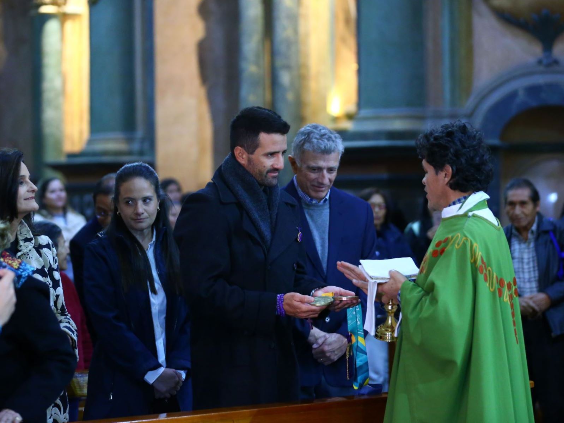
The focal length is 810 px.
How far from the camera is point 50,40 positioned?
10.8 metres

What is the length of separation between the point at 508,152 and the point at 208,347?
18.6 feet

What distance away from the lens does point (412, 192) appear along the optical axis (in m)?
7.75

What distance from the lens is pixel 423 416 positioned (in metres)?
2.89

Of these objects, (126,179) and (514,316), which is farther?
(126,179)

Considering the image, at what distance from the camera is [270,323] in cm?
320

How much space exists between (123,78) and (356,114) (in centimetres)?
331

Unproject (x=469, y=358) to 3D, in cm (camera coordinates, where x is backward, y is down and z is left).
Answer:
(-288, 52, -66)

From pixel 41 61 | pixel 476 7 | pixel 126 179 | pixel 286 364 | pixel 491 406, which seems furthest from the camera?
pixel 41 61

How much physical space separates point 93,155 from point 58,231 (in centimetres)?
578

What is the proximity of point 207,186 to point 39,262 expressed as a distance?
29.5 inches

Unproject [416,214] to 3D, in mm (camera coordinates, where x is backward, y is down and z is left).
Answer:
(-7703, 28, -1269)

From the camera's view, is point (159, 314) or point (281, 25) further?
point (281, 25)

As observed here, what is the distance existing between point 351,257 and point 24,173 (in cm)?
160

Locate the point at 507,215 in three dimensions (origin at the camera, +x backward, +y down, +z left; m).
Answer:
(-5.30, 0.03, -1.46)

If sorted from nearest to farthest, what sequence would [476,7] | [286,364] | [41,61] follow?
[286,364], [476,7], [41,61]

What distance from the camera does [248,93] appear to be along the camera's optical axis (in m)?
8.94

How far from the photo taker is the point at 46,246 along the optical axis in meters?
3.38

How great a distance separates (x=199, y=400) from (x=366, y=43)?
5237mm

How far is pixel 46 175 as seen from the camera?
431 inches

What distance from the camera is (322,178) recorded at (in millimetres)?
3987

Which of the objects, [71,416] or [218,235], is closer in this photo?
[218,235]

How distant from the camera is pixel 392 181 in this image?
7.75 metres
